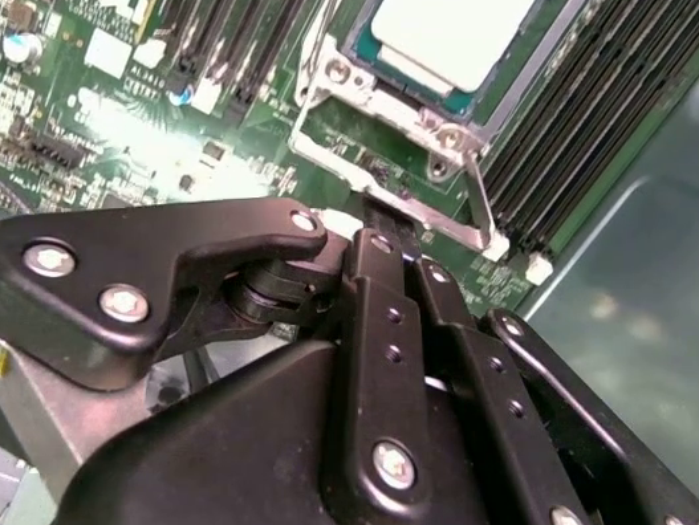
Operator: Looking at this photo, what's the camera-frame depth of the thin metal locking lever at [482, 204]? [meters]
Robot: ~0.19m
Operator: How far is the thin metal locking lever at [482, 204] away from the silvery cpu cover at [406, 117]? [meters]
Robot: ~0.04m
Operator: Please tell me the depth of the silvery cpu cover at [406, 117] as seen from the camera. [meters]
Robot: ~0.18m
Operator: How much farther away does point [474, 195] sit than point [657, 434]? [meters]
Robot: ~0.05m
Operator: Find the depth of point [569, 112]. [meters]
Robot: ~0.19m
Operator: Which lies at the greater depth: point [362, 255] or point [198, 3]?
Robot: point [198, 3]
